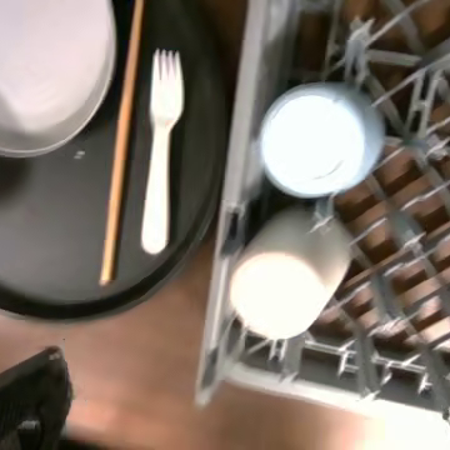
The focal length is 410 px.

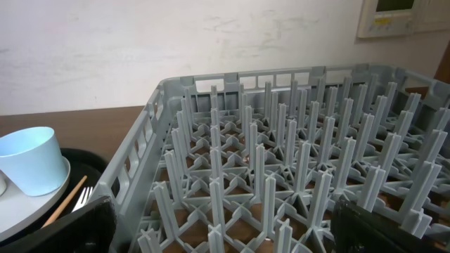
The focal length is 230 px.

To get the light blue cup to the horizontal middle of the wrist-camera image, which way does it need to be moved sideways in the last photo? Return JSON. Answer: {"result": "right"}
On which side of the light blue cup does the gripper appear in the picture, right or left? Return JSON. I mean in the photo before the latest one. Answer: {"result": "left"}
